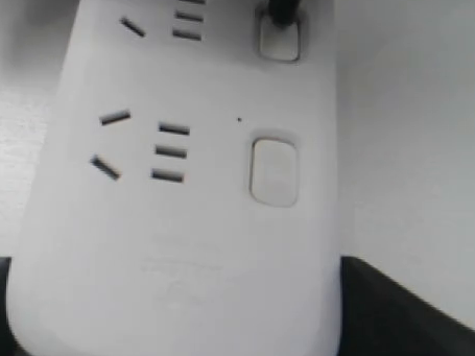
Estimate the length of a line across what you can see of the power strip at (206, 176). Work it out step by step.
Real span ≈ 7.0 cm
Edges: (37, 176), (335, 176)
Span in the image = 335 − 37 = 298 px
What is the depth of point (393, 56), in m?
0.175
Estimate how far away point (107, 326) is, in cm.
10.1
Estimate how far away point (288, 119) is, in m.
0.129
